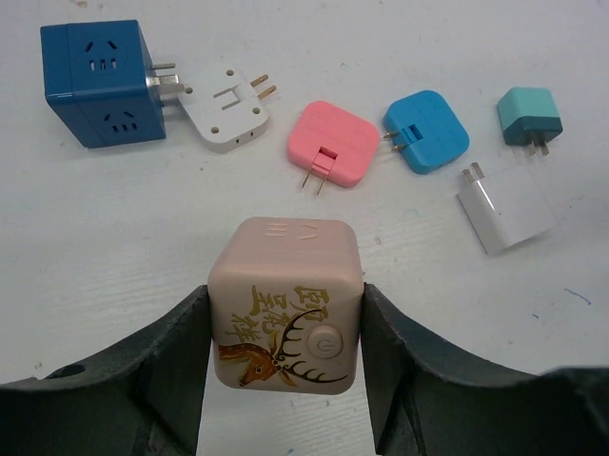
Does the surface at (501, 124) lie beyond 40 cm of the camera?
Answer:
no
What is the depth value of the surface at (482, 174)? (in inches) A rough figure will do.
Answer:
11 in
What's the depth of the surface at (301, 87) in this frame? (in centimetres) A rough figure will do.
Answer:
31 cm
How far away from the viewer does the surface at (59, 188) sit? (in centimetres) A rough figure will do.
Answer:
26 cm
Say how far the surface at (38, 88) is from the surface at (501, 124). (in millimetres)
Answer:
382 mm
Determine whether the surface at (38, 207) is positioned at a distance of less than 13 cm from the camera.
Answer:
no
